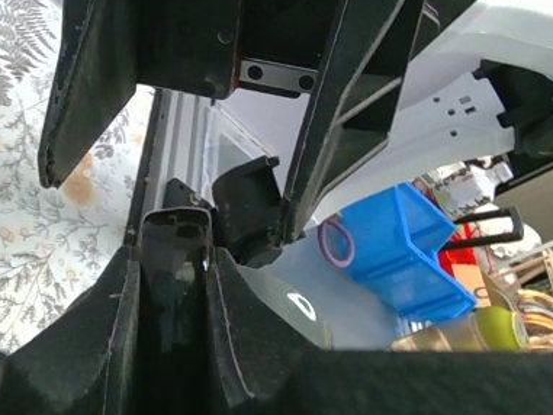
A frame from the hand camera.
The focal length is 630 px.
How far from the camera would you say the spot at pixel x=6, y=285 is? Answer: Around 46.4 centimetres
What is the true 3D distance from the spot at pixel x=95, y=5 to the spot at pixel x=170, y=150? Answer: Around 55.9 centimetres
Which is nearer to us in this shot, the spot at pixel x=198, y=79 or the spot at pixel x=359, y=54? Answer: The spot at pixel x=359, y=54
